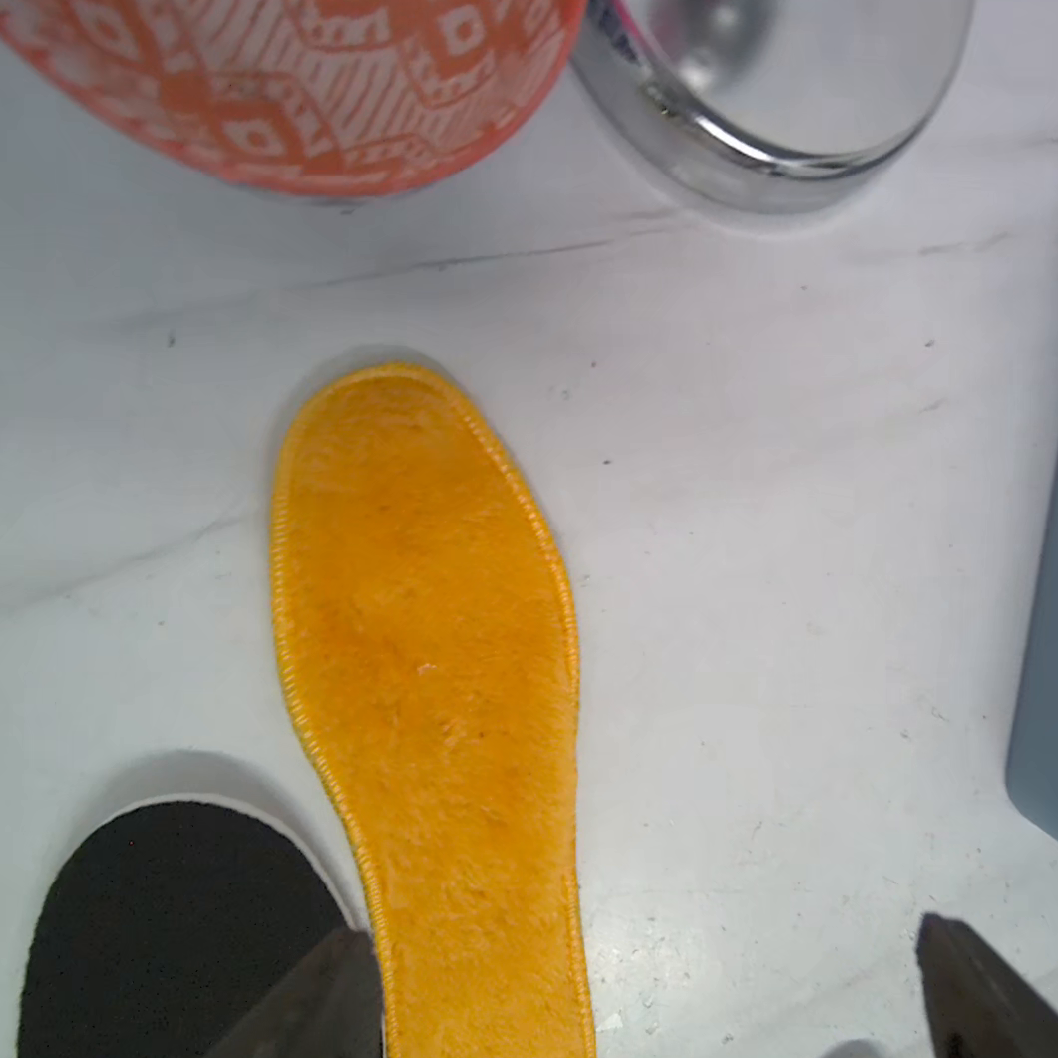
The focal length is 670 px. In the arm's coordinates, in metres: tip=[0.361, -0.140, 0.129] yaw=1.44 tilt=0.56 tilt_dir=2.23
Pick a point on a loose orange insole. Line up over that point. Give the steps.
Loose orange insole: at (428, 696)
Going straight down, the gripper lands at: (472, 727)
Offset right in the picture ~ -0.011 m
Offset up in the picture ~ 0.010 m
Picture right, in the arm's axes = (cos(yaw), sin(yaw)) = (cos(1.44), sin(1.44)) = (0.130, 0.991)
Picture up, in the arm's axes = (-sin(yaw), cos(yaw)) = (-0.991, 0.130)
Move = offset right * picture right + offset up * picture up = -0.011 * (0.130, 0.991) + 0.010 * (-0.991, 0.130) = (-0.011, -0.010) m
Goal = tip + move = (0.361, -0.140) + (-0.011, -0.010) = (0.350, -0.150) m
Distance to move = sqrt((-0.011)**2 + (-0.010)**2) = 0.015 m
Lined up already (within 0.02 m)? 0.015 < 0.02, so yes
